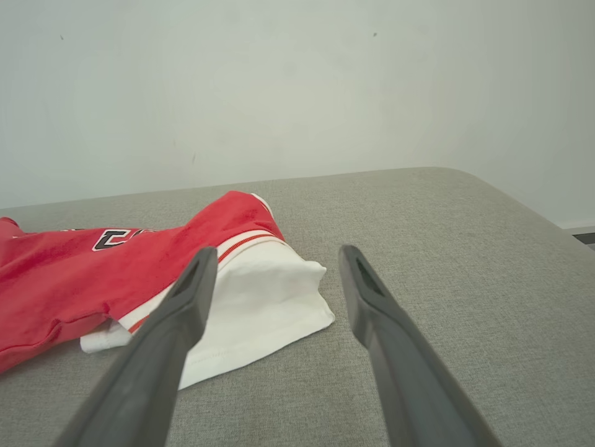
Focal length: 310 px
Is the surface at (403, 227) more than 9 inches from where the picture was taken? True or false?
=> True.
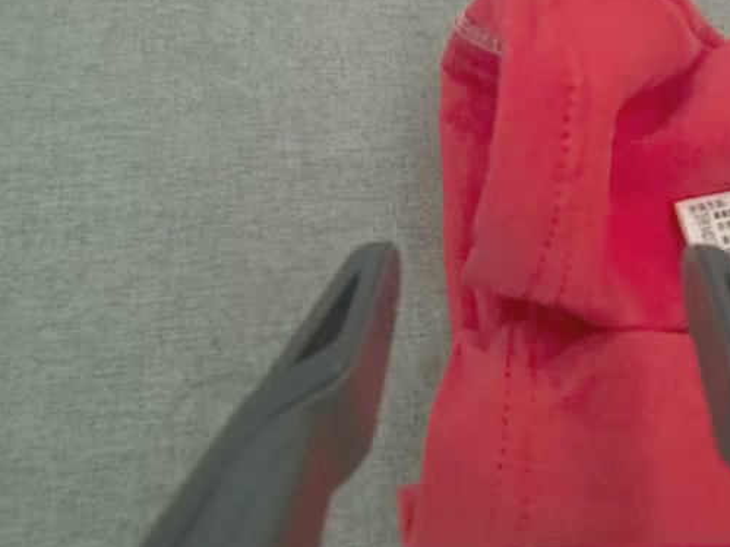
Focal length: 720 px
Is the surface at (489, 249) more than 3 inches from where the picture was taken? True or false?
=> True.
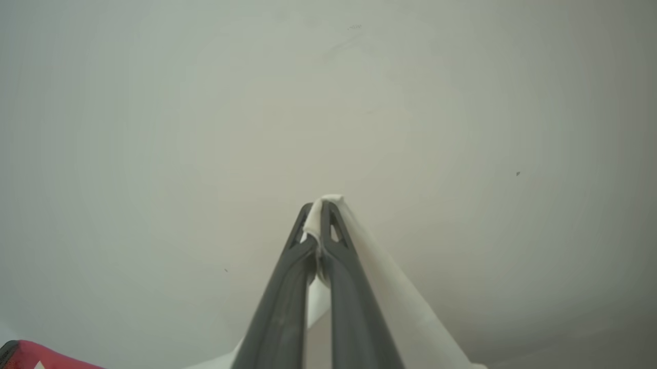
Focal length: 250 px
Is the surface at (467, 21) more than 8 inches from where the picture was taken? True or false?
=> True.
